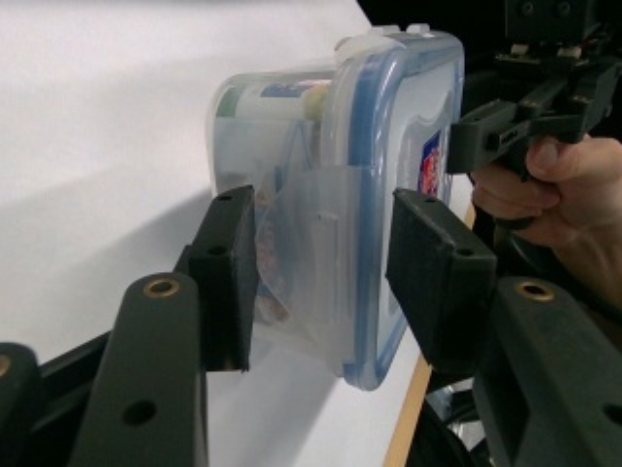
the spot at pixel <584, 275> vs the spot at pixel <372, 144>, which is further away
I think the spot at pixel <584, 275>.
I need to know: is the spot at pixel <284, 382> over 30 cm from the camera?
nope
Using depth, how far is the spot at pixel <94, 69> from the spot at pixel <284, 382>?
About 13.4 cm, straight-line.
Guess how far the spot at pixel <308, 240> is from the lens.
Around 11.1 cm.
